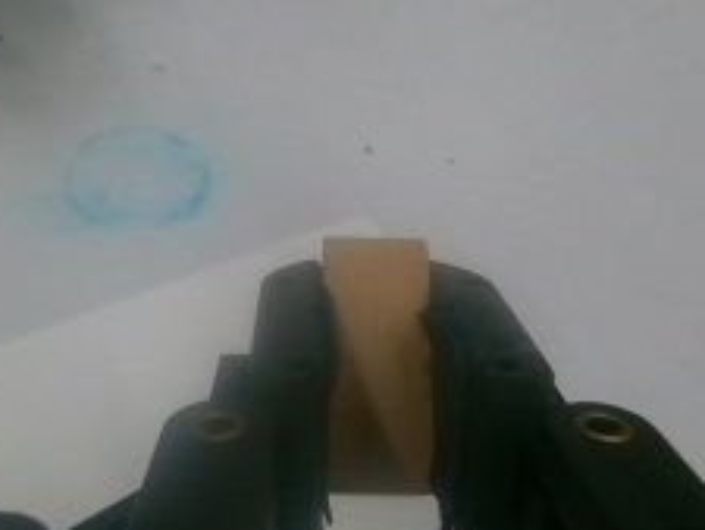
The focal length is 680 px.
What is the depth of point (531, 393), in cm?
7.8
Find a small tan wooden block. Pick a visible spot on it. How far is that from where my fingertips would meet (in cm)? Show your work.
Where the fingertips would meet: at (369, 340), depth: about 11.2 cm
Small tan wooden block: at (374, 271), depth: about 10.6 cm
Ahead = object depth - fingertip depth = 10.6 - 11.2 = -0.6 cm
Right of the fingertips: about 0.0 cm
Down from the fingertips: about -1.1 cm
Distance = sqrt(ahead^2 + right^2 + down^2) = sqrt((-0.6)^2 + 0.0^2 + (-1.1)^2) = 1.3 cm
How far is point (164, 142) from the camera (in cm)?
24.2
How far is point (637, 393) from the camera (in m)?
0.212
